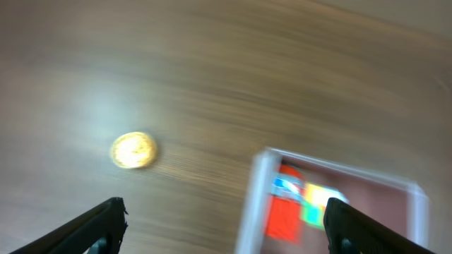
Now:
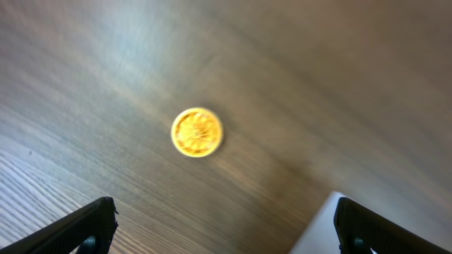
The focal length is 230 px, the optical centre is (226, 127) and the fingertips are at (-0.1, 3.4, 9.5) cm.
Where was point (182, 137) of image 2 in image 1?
[120, 155]
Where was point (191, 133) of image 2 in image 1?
[127, 151]
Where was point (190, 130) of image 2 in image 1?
[126, 149]
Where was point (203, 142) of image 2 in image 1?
[140, 155]
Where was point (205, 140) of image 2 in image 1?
[142, 153]
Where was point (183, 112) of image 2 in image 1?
[118, 138]
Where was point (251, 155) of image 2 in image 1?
[187, 155]
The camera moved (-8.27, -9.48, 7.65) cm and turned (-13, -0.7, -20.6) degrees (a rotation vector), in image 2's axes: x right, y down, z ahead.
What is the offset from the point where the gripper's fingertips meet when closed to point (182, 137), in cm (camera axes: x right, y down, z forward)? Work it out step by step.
Match in image 1: (120, 155)
Lens distortion: small
With the camera's turn undone = (120, 155) rotated by (13, 0.7, 20.6) degrees = (128, 65)
Disparity in y = 65 - 137 = -72 px
Pixels from centre = 65 - 127 = -62 px
Depth = (focal length × move down - pixels from centre × move ahead) / disparity = (230 × (-9.48) - (-62) × 7.65) / (-72) = (-2180.4 - (-474.3)) / (-72) = -1706.1 / (-72) = 23.7 cm
Right of the camera = (x - centre x) × depth / focal length = (182 - 226) × 23.7 / 230 = -4.5 cm
Down from the camera = (y - centre y) × depth / focal length = (137 - 127) × 23.7 / 230 = 1.0 cm
Offset = (right, down, depth) - fingertips = (-4.5, 1.0, 23.7) - (-0.1, 3.4, 9.5) = (-4.4, -2.4, 14.2) cm
Is that point where the fingertips would close? no
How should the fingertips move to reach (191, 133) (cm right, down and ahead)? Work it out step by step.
Match in image 1: (127, 151)
Lens distortion: small
With the camera's turn undone = (127, 151) rotated by (13, 0.7, 20.6) degrees = (136, 63)
Disparity in y = 63 - 133 = -70 px
Pixels from centre = 63 - 127 = -64 px
Depth = (focal length × move down - pixels from centre × move ahead) / disparity = (230 × (-9.48) - (-64) × 7.65) / (-70) = (-2180.4 - (-489.6)) / (-70) = -1690.8 / (-70) = 24.2 cm
Right of the camera = (x - centre x) × depth / focal length = (191 - 226) × 24.2 / 230 = -3.7 cm
Down from the camera = (y - centre y) × depth / focal length = (133 - 127) × 24.2 / 230 = 0.6 cm
Offset = (right, down, depth) - fingertips = (-3.7, 0.6, 24.2) - (-0.1, 3.4, 9.5) = (-3.6, -2.8, 14.7) cm
Is that point where the fingertips would close? no
